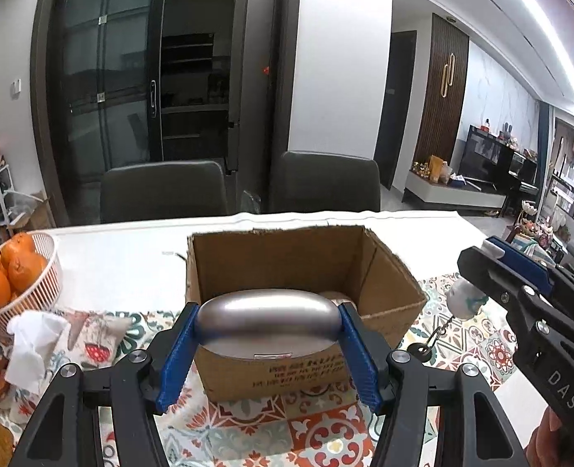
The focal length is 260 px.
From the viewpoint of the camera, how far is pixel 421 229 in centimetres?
67.5

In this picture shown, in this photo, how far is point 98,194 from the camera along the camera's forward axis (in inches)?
51.89

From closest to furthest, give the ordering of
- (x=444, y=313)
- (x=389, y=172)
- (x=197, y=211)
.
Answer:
(x=444, y=313) < (x=197, y=211) < (x=389, y=172)

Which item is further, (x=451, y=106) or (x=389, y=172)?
(x=389, y=172)

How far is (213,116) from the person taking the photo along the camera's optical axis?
9.261 ft

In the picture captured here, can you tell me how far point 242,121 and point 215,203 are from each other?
101.2 cm

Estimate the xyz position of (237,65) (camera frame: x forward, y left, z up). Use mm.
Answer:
(1264, 274, 1006)

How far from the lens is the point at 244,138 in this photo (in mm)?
1522

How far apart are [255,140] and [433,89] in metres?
2.101

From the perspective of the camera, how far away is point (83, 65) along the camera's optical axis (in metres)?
0.854

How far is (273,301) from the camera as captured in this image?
3.84 inches

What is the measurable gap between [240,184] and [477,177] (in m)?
3.212

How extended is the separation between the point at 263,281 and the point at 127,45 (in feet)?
4.854

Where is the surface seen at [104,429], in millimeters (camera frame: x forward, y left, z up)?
(175, 213, -234)

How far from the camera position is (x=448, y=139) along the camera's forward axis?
247.8 centimetres

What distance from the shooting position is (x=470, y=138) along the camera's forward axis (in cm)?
244.6

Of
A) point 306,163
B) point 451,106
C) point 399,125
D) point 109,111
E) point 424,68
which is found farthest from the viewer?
point 399,125

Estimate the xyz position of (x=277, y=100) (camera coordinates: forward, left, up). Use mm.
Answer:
(1286, 45, 739)

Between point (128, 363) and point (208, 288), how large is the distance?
0.271m

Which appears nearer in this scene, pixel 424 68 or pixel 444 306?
pixel 444 306

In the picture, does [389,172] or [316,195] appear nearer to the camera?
[316,195]

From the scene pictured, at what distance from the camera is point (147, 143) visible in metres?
1.254

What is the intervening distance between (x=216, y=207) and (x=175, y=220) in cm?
12.0
